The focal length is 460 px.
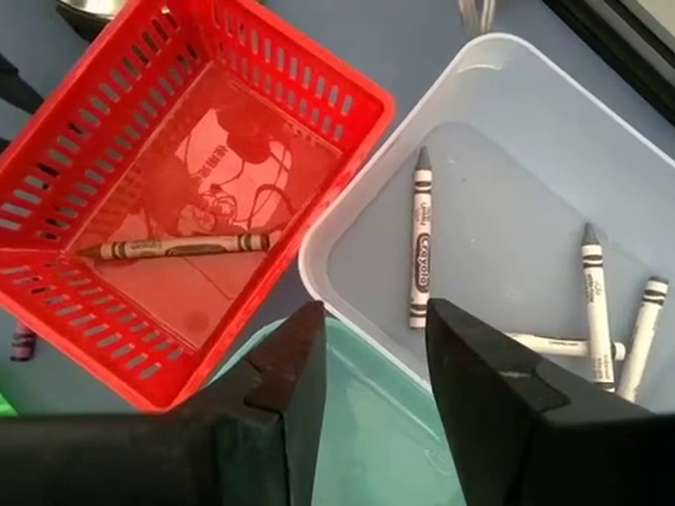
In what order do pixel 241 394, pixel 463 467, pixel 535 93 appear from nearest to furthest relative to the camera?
pixel 241 394
pixel 463 467
pixel 535 93

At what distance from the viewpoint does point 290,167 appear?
0.228 metres

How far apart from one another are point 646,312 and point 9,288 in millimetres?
278

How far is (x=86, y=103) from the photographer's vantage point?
7.26 inches

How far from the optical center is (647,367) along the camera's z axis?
224 mm

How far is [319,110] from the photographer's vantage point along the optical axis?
0.693 ft

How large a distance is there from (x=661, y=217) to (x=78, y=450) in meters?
0.228

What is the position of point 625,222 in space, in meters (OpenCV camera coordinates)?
(0.135, -0.014, 0.216)

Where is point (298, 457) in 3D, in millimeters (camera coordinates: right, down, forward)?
(-6, 32, 71)

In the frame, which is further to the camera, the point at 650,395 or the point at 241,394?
the point at 650,395

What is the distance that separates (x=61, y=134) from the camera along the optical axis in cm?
18.3

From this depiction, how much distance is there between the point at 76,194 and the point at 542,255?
0.737 feet

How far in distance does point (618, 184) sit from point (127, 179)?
22.7 centimetres

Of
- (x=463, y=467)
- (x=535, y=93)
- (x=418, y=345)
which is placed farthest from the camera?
(x=418, y=345)

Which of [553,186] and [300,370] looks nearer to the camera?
[300,370]

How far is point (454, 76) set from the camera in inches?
7.30

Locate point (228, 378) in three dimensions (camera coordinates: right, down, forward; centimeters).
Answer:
(-1.7, 1.9, 6.9)

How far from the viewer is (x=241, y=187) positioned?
227 mm

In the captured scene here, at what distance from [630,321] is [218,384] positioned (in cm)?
22.7

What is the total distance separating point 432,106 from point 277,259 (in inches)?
3.65

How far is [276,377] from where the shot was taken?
0.069 m

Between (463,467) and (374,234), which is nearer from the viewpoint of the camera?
(463,467)

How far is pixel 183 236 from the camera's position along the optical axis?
0.221 m
